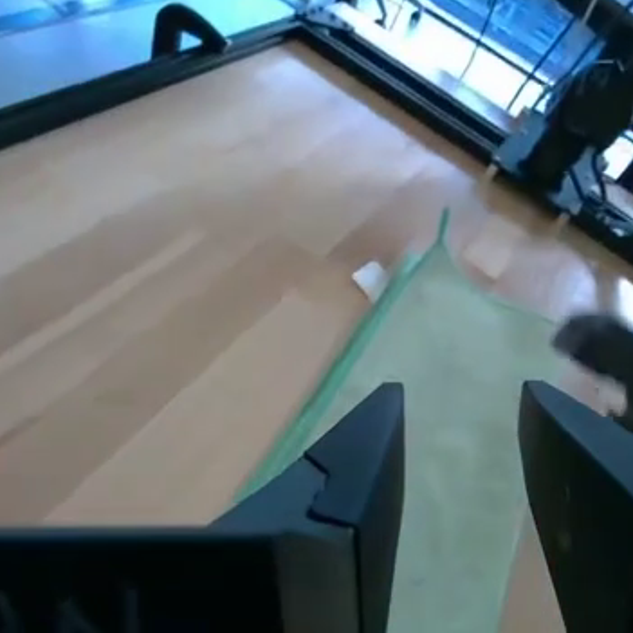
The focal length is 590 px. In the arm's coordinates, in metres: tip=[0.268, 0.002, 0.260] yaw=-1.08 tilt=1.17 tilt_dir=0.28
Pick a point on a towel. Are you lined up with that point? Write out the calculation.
Towel: at (462, 480)
Where the gripper would land if lowered straight down: below the picture
Gap right in the picture ≈ 0.162 m
Gap up in the picture ≈ 0.152 m
Picture right, in the arm's axes = (cos(yaw), sin(yaw)) = (cos(-1.08), sin(-1.08)) = (0.471, -0.882)
Picture up, in the arm's axes = (-sin(yaw), cos(yaw)) = (0.882, 0.471)
Move = gap right * picture right + gap up * picture up = 0.162 * (0.471, -0.882) + 0.152 * (0.882, 0.471) = (0.210, -0.071) m
Target = tip + move = (0.268, 0.002) + (0.210, -0.071) = (0.478, -0.069) m
Distance to move = sqrt(0.210^2 + (-0.071)^2) = 0.222 m
Lined up (within 0.02 m)? 0.222 >= 0.02, so no
